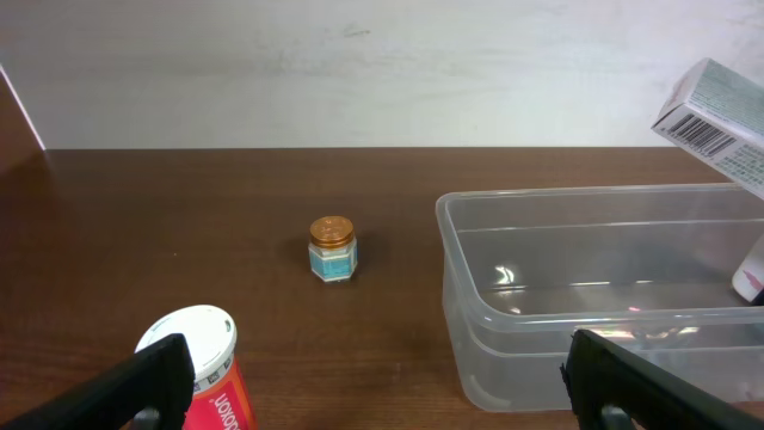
If the white cap @ (x=203, y=321) is pushed straight away from the gold-lidded Tiger Balm jar, which way does the white cap @ (x=203, y=321) slide in the image, left or right?
left
From the camera's viewpoint, on which side of the gold-lidded Tiger Balm jar is the white cap @ (x=203, y=321) located: left or right?
left
Which half of the picture would contain the part of the white cardboard box @ (x=712, y=112), right or left, after a flip that keeps the left and right edges where they are?
right
Pushing it away from the image centre, which direction does the white cardboard box @ (x=712, y=112) go: right or left?
right
